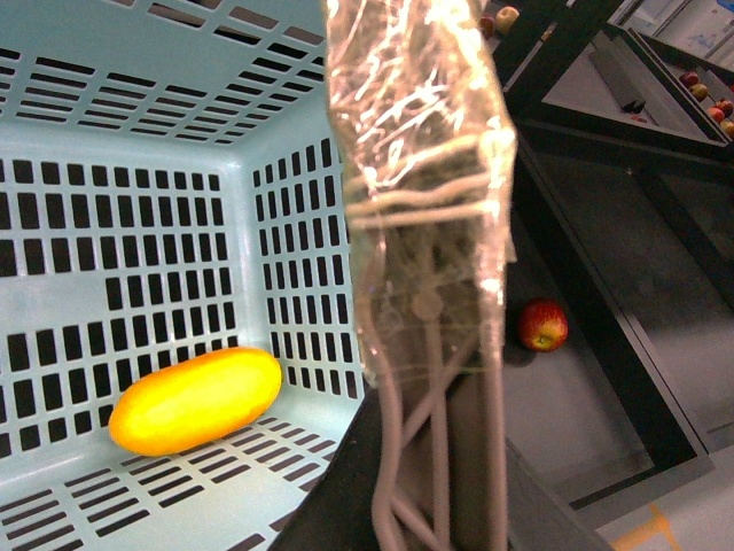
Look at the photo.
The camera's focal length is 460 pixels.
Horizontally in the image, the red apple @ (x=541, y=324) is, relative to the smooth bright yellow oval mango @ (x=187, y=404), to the right.
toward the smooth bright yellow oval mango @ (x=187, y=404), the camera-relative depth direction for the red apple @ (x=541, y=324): closer
